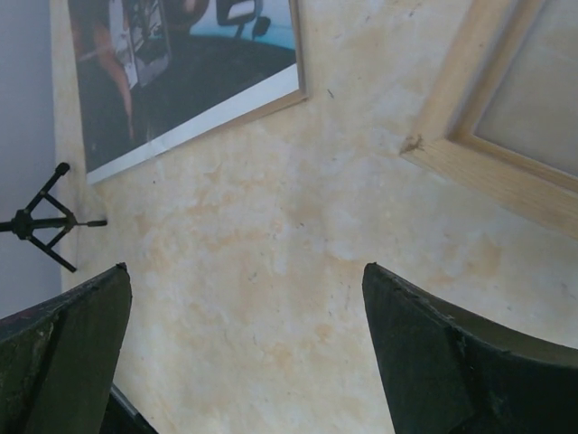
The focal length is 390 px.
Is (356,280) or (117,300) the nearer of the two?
(117,300)

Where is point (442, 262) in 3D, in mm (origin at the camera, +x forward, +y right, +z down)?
(202, 76, 23)

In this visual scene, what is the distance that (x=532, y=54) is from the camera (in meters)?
0.169

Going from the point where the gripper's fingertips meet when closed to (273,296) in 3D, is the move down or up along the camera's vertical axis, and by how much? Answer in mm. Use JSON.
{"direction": "down", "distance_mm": 37}

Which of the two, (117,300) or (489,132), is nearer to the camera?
(117,300)

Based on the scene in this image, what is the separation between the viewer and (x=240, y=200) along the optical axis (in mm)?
307

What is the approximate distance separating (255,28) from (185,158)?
0.445 feet

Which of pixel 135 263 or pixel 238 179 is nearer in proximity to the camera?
pixel 238 179

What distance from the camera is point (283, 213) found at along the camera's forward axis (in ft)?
0.903

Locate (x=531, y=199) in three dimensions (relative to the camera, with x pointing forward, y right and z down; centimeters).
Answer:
(15.6, 9.2, -0.7)

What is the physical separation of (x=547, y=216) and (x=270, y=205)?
171 millimetres

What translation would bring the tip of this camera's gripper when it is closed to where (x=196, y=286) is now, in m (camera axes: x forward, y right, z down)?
(0.212, -0.071, 0.043)

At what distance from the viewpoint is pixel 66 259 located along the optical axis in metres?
0.631

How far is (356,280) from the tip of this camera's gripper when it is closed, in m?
0.107

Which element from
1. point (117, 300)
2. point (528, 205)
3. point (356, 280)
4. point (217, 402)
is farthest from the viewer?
point (217, 402)

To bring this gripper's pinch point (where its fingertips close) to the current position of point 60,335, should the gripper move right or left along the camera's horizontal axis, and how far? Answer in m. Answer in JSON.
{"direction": "left", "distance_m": 0.039}

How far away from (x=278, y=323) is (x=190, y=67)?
22.6 cm

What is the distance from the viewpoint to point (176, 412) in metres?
0.408

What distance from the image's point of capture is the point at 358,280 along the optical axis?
0.237 m

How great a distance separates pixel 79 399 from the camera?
98 millimetres

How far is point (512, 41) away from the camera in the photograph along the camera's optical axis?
171 mm

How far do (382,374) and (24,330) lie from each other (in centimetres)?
10.6

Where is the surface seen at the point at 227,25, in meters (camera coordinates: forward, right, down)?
(0.294, -0.047, -0.146)

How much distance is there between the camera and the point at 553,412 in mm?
59

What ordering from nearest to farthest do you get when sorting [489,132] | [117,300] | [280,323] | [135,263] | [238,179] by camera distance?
[117,300], [489,132], [280,323], [238,179], [135,263]

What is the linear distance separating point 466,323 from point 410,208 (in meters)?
0.123

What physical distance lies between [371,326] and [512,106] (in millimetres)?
115
